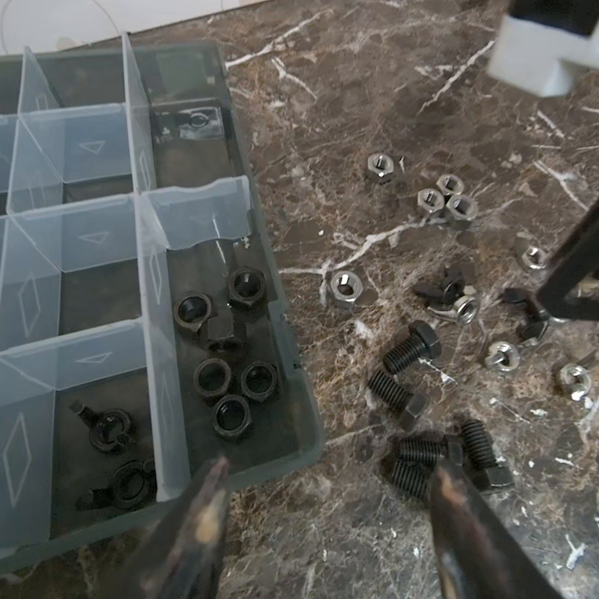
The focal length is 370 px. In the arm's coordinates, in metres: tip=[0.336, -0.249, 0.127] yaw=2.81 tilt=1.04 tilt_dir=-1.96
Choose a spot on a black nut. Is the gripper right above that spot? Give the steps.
Black nut: pixel (232, 418)
Where the gripper would land: (307, 502)
Gap right in the image ≈ -0.043 m
Gap up in the image ≈ 0.037 m
Image right, in the arm's axes = (cos(yaw), sin(yaw)) = (cos(2.81), sin(2.81)) = (-0.946, 0.326)
Image up, in the arm's axes = (-sin(yaw), cos(yaw)) = (-0.326, -0.946)
Move = gap right × image right + gap up × image up = -0.043 × (-0.946, 0.326) + 0.037 × (-0.326, -0.946) = (0.029, -0.049) m
Goal = tip + move = (0.336, -0.249) + (0.029, -0.049) = (0.365, -0.298) m
Distance to move = √(0.029² + (-0.049)²) = 0.057 m
Lined up (within 0.02 m)? 0.057 ≥ 0.02, so no
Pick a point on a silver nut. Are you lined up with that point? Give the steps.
Silver nut: pixel (378, 165)
Where the gripper would land: (307, 502)
Gap right in the image ≈ 0.053 m
Gap up in the image ≈ 0.231 m
Image right, in the arm's axes = (cos(yaw), sin(yaw)) = (cos(2.81), sin(2.81)) = (-0.946, 0.326)
Image up, in the arm's axes = (-sin(yaw), cos(yaw)) = (-0.326, -0.946)
Move = gap right × image right + gap up × image up = 0.053 × (-0.946, 0.326) + 0.231 × (-0.326, -0.946) = (-0.125, -0.201) m
Goal = tip + move = (0.336, -0.249) + (-0.125, -0.201) = (0.211, -0.450) m
Distance to move = √((-0.125)² + (-0.201)²) = 0.237 m
Lined up (within 0.02 m)? 0.237 ≥ 0.02, so no
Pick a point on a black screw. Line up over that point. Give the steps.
Black screw: pixel (422, 345)
Where the gripper would land: (307, 502)
Gap right in the image ≈ 0.067 m
Gap up in the image ≈ 0.076 m
Image right, in the arm's axes = (cos(yaw), sin(yaw)) = (cos(2.81), sin(2.81)) = (-0.946, 0.326)
Image up, in the arm's axes = (-sin(yaw), cos(yaw)) = (-0.326, -0.946)
Move = gap right × image right + gap up × image up = 0.067 × (-0.946, 0.326) + 0.076 × (-0.326, -0.946) = (-0.088, -0.050) m
Goal = tip + move = (0.336, -0.249) + (-0.088, -0.050) = (0.248, -0.299) m
Distance to move = √((-0.088)² + (-0.050)²) = 0.101 m
Lined up before moving (within 0.02 m)? 0.101 ≥ 0.02, so no
